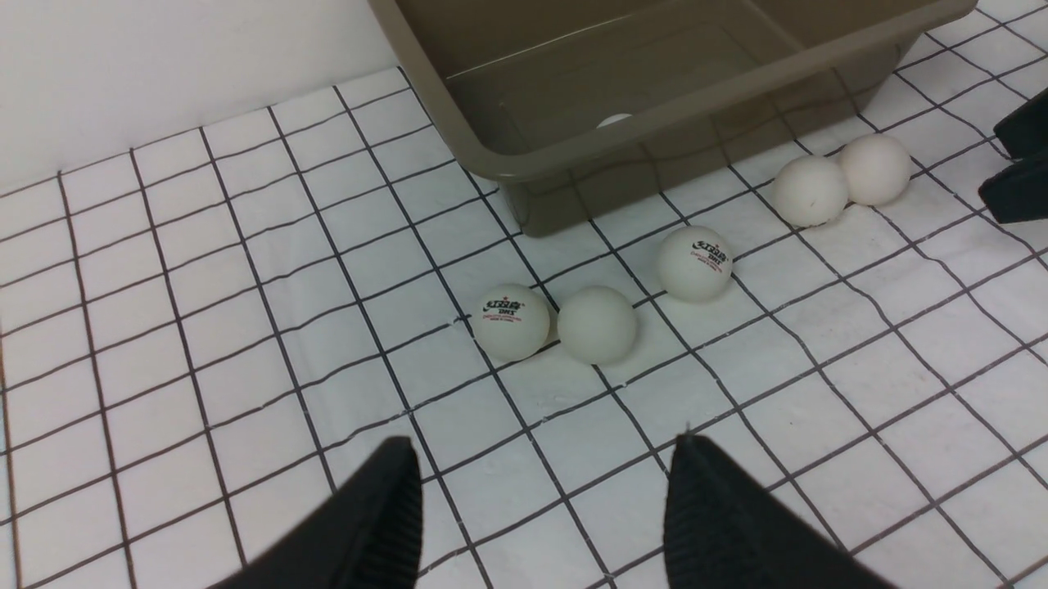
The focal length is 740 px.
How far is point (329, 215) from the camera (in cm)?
45.6
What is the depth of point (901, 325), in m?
0.38
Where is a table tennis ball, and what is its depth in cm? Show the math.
Position in the image: (598, 316)
Endpoints: (557, 325), (637, 325)
Size in pixels = 637 - 557 = 80 px
Physical size ~ 4.0 cm
Distance from the camera = focal length * physical size / size in pixels = 740 * 4.0 / 80 = 37.0 cm
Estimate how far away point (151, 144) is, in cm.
50.5
